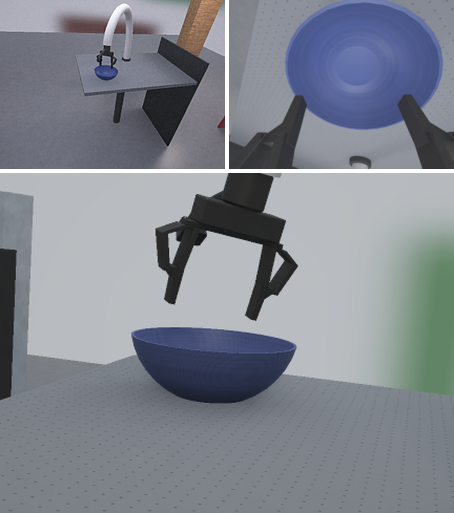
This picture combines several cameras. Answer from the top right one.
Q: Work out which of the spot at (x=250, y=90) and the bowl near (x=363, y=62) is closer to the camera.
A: The bowl near (x=363, y=62) is nearer.
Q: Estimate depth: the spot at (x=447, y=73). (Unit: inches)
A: About 6.8 inches.
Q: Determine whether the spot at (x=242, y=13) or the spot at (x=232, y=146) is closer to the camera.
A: Going with the spot at (x=232, y=146).
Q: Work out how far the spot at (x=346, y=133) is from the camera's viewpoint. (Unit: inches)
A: Close to 13.2 inches.
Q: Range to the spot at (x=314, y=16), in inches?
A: The camera is 3.8 inches from the spot at (x=314, y=16).
